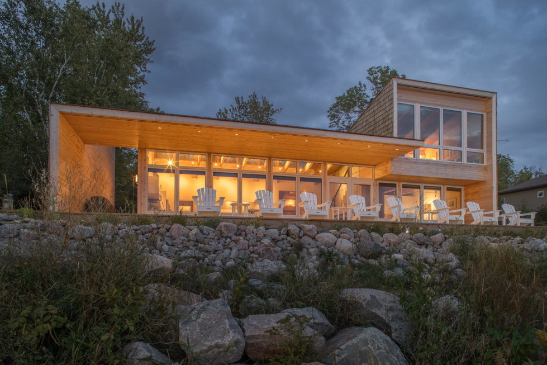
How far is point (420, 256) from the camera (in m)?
4.586
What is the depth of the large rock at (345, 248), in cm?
486.7
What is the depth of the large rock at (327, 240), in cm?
501.2
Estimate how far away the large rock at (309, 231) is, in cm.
518.8
